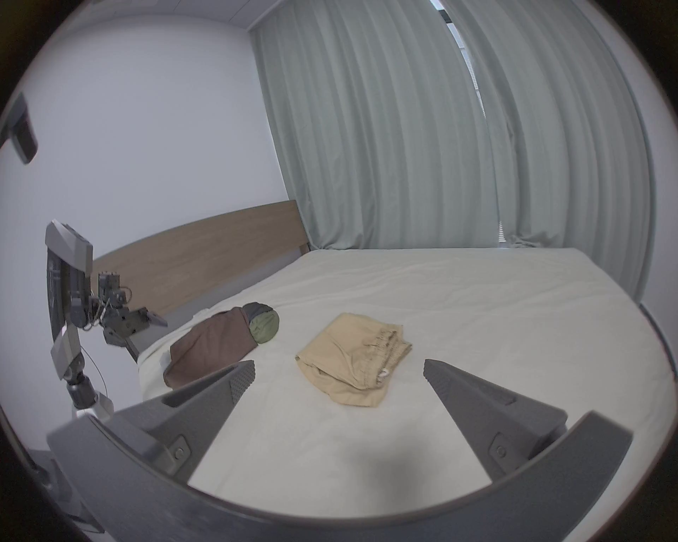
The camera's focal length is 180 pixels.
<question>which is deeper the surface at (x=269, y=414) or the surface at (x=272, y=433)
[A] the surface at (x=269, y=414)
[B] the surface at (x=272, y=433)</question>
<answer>A</answer>
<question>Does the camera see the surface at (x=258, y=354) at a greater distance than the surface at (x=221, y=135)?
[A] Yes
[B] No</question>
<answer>B</answer>
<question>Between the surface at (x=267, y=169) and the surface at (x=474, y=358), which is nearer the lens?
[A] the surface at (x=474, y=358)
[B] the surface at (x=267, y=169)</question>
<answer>A</answer>
